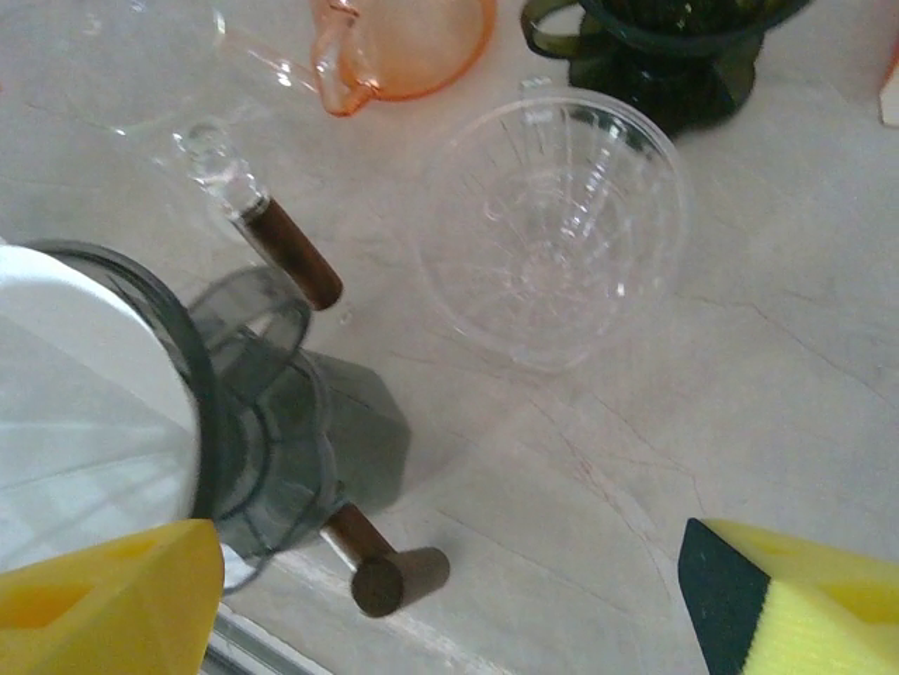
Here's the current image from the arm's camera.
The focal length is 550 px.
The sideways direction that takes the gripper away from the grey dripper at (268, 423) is right.
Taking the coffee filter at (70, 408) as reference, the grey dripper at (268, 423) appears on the right side in the photo.
